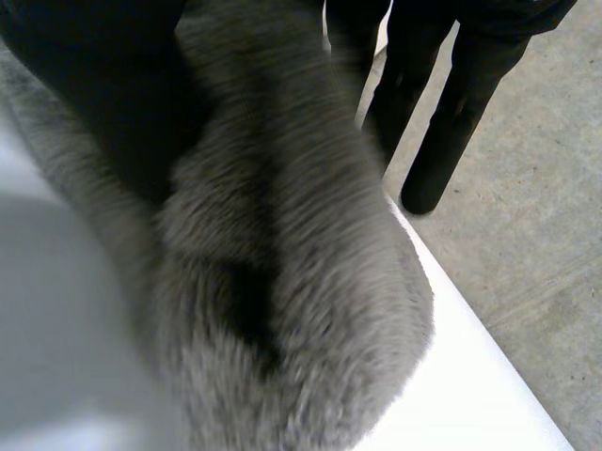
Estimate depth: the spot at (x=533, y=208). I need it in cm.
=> 57.6
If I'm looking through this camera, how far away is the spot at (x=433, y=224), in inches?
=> 26.2
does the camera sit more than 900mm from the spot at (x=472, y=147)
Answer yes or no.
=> no
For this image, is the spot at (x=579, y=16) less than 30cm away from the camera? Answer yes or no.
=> no
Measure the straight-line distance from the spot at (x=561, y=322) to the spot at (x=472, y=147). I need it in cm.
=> 31.2
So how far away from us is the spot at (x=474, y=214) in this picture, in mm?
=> 627
